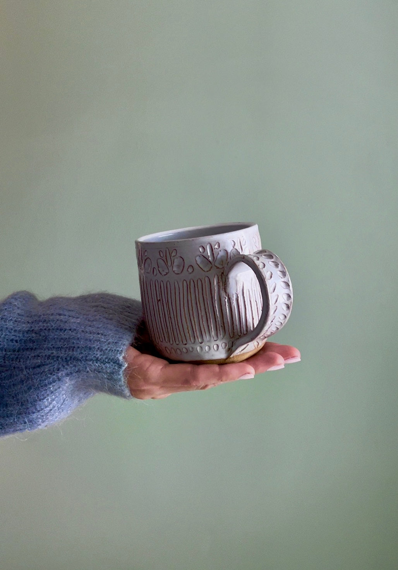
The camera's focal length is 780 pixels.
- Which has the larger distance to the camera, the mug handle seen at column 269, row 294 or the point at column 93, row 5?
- The point at column 93, row 5 is the more distant one.
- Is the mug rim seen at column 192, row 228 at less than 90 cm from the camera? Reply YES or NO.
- YES
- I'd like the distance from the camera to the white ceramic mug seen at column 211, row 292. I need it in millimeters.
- The camera is 556 mm from the white ceramic mug seen at column 211, row 292.
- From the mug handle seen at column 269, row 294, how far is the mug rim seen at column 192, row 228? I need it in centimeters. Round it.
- Looks like 12 cm.
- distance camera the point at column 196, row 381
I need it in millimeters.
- It's roughly 562 mm from the lens.
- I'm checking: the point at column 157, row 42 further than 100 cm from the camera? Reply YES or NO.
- NO
